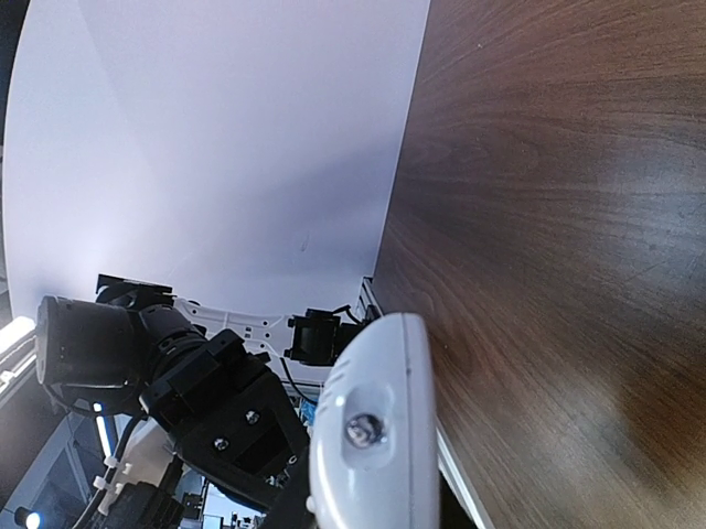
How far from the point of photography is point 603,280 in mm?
185

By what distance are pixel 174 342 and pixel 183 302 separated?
313 mm

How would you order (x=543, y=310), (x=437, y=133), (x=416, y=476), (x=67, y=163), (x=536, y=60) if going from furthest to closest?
1. (x=67, y=163)
2. (x=437, y=133)
3. (x=536, y=60)
4. (x=543, y=310)
5. (x=416, y=476)

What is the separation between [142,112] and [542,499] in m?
0.865

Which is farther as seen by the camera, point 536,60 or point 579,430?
point 536,60

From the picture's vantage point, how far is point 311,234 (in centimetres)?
76.8

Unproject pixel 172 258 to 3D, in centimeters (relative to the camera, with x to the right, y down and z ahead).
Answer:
(-40.2, -0.9, 74.4)

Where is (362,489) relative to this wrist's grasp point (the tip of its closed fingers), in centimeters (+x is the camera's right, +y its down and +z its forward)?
(-0.1, -2.3, -4.6)

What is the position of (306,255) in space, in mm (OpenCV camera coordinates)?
(-109, -15, 779)

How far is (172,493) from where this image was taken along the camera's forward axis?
0.161 m

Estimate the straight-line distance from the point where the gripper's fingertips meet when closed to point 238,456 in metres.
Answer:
0.102

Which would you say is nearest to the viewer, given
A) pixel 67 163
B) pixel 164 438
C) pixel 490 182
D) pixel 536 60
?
pixel 164 438

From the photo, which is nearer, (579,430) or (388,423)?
(388,423)

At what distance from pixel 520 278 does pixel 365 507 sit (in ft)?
0.851

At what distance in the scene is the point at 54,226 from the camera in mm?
677

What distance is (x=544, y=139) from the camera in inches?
10.09

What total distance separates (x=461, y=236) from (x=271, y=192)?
1.515 feet

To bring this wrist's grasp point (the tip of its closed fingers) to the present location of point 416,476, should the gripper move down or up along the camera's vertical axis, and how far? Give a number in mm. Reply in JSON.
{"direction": "up", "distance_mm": 24}

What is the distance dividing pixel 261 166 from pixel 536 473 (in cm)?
68.4

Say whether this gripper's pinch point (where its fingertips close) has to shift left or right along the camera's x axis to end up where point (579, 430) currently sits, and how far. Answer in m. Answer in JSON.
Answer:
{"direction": "right", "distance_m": 0.128}

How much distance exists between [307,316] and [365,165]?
33.9 centimetres

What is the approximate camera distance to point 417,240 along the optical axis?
52.0 centimetres

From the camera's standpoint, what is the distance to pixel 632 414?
145 millimetres

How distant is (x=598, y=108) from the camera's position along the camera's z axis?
19.6 cm

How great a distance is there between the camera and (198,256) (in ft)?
2.460

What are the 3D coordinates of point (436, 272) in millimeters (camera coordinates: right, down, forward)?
(92, 12, 439)

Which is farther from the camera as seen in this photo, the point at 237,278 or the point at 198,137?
the point at 237,278
